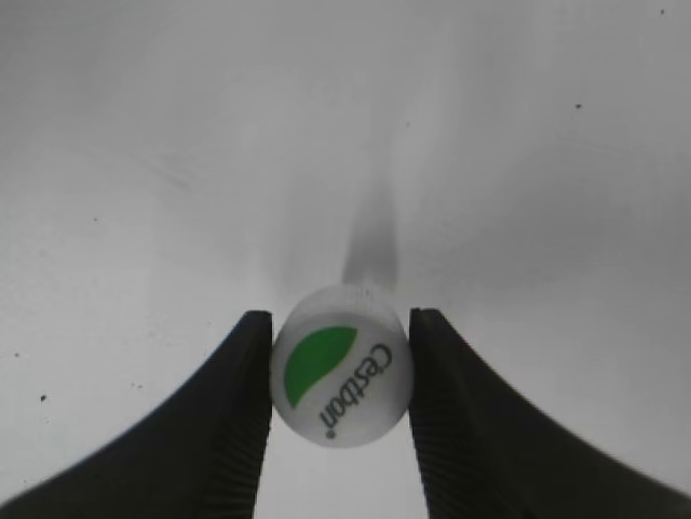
Using depth, how far is the surface at (x=416, y=283) from the cap seen at (x=340, y=378)? Approx. 0.036 m
Say the depth of the surface at (x=637, y=137). Approx. 0.122 m
Is the surface at (x=416, y=283) farther from the camera than the cap seen at (x=340, y=378)? Reply YES or NO. YES
Distance of the surface at (x=249, y=49) from the lens? Approx. 0.127 m
